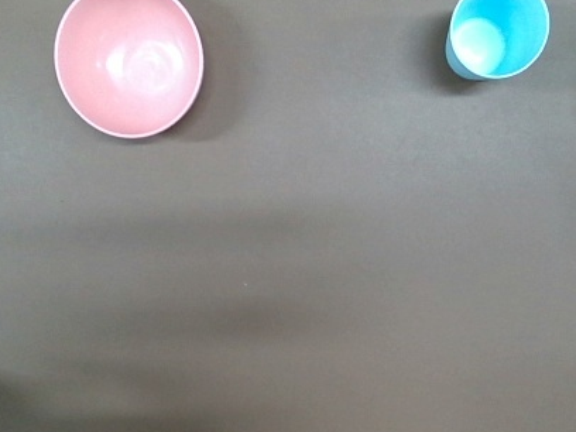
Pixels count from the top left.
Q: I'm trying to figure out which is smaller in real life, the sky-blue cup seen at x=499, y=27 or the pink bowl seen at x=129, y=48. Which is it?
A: The sky-blue cup.
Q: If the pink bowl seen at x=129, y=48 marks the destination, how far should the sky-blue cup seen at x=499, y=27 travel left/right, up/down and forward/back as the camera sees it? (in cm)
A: Left: 33.9 cm, down: 1.1 cm and forward: 2.1 cm.
